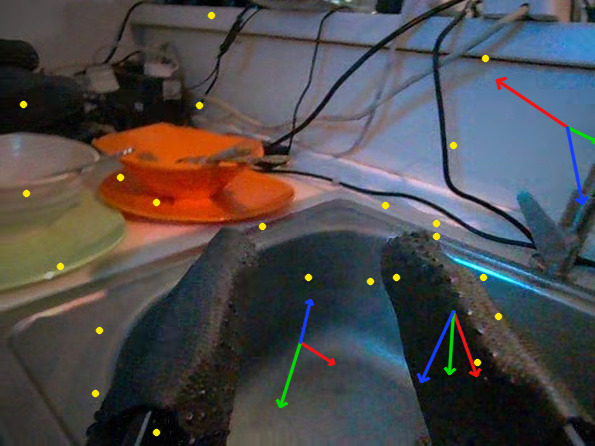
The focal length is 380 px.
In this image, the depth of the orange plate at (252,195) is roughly 47.1 cm.
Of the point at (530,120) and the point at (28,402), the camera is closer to the point at (28,402).
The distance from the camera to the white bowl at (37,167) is 34.8 cm.
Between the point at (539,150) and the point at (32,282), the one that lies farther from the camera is the point at (539,150).
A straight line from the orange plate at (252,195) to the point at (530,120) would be 32.6 cm long.
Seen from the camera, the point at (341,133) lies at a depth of 56.5 cm.
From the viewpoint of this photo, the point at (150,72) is 71.3 cm away.
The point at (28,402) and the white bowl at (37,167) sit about 23.6 cm from each other.
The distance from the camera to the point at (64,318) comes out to 24.7 cm.
